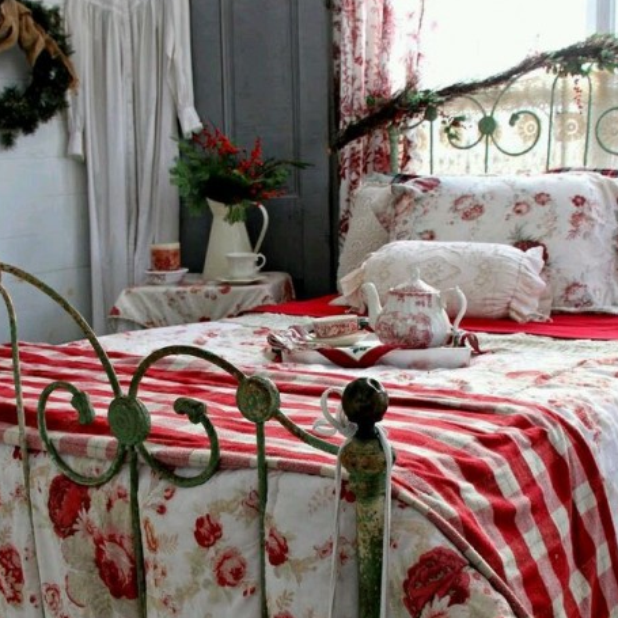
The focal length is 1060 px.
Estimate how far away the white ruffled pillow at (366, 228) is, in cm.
308.4
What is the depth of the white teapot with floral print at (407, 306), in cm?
223.6
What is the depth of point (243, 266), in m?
3.48
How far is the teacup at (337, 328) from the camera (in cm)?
240.4
